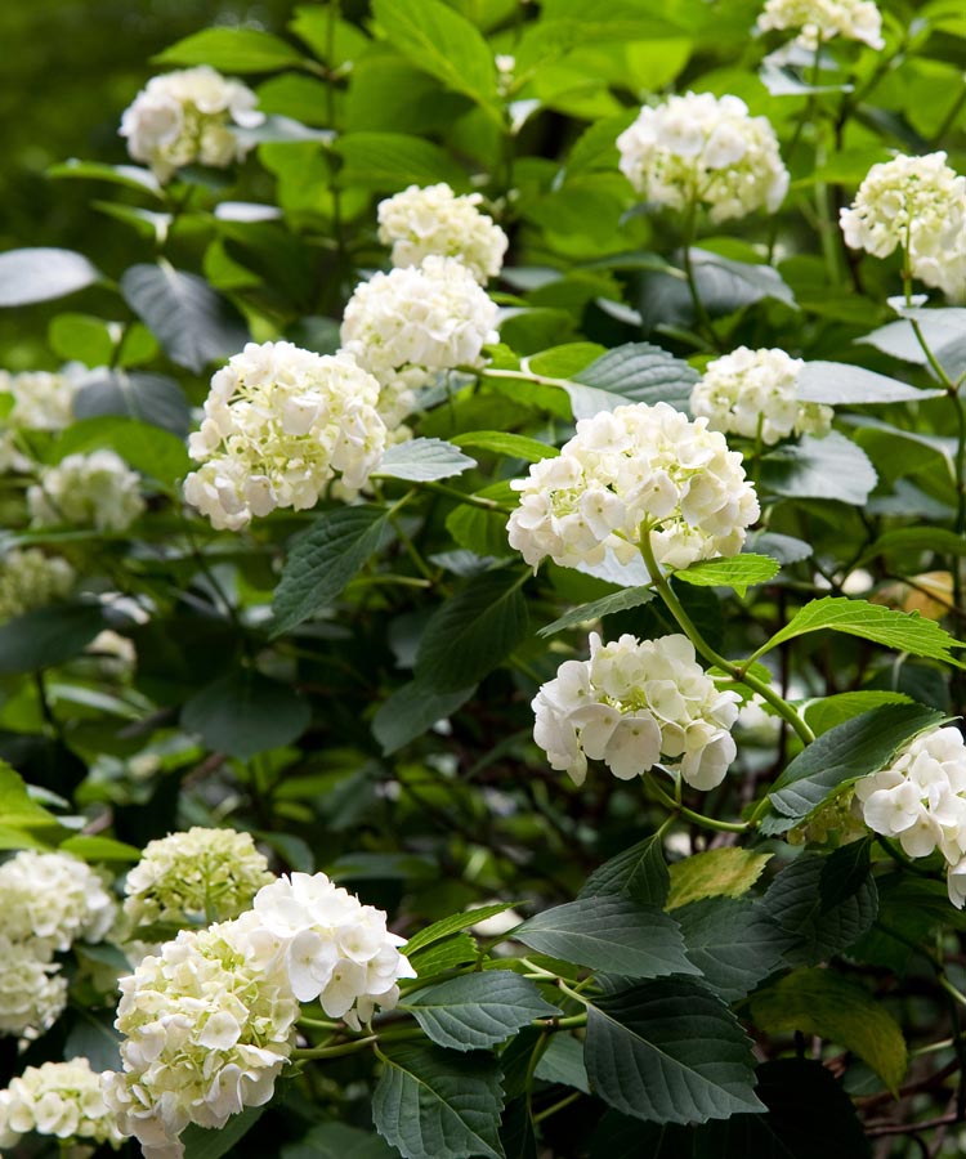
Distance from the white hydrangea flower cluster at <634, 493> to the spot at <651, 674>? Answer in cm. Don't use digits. twelve centimetres
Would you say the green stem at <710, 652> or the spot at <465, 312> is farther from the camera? the spot at <465, 312>
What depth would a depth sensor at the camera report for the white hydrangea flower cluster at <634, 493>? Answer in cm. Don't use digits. one hundred twenty-three centimetres
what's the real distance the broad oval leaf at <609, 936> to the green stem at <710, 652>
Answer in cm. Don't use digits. nineteen centimetres
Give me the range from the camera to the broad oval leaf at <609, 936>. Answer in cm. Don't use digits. one hundred twenty-five centimetres
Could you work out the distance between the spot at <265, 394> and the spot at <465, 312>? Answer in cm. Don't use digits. twenty-one centimetres
